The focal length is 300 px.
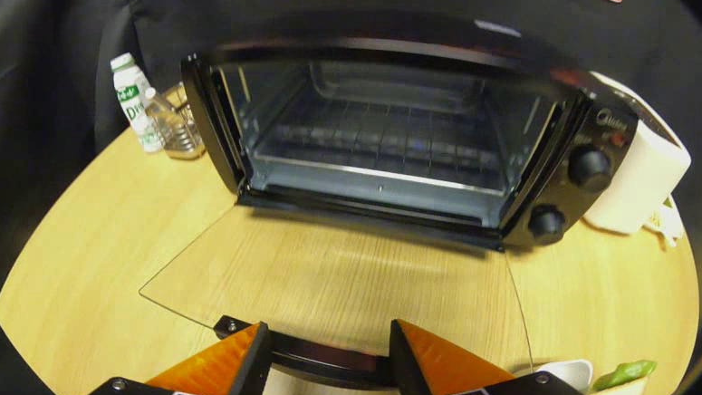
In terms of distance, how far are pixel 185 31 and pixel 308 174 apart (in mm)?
714

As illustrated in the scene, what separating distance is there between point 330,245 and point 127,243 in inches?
9.27

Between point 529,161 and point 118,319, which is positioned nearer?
point 529,161

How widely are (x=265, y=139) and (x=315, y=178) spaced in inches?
2.79

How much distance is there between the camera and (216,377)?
81 millimetres

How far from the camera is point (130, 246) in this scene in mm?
260

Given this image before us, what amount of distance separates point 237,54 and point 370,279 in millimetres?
217

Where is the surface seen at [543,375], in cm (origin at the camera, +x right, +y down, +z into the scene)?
(6.6, 6.6, 6.5)

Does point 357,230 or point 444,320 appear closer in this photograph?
point 444,320

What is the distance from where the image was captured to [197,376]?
0.079 meters

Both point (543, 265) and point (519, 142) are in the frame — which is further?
point (543, 265)

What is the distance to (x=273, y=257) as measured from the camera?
24.8 centimetres

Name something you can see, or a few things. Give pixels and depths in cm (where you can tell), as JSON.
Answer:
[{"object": "toaster oven", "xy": [390, 141]}, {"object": "white dish", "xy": [567, 370]}, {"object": "lowered glass door", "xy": [336, 286]}, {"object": "bench", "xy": [100, 268], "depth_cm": 24.2}]

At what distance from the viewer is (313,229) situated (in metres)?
0.265

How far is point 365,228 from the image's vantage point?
0.264 meters

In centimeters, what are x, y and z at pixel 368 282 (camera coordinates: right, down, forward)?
(1.5, 7.8, 23.1)

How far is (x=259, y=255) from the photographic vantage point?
250mm

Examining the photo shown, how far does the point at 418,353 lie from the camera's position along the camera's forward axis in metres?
0.104
